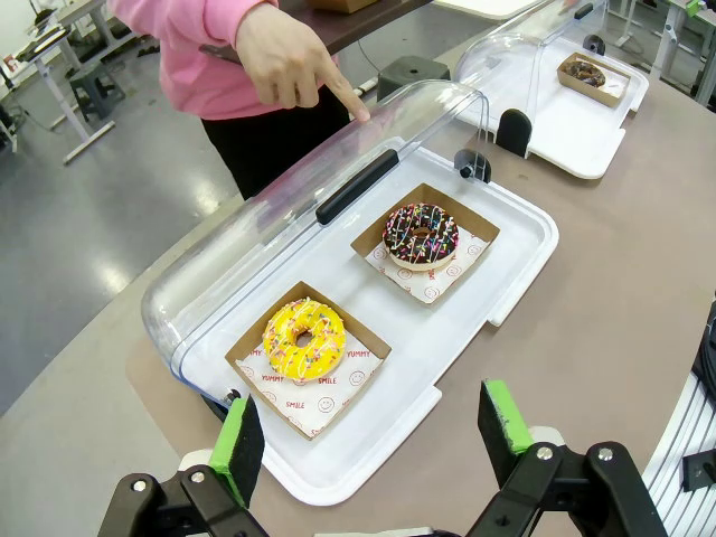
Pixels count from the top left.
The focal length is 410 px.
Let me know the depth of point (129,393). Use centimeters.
roughly 136.5 centimeters

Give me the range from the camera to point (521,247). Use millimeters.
roughly 499 millimeters

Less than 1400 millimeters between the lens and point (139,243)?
no

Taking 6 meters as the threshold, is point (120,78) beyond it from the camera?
no

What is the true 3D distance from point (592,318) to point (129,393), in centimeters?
roughly 155.5 centimeters

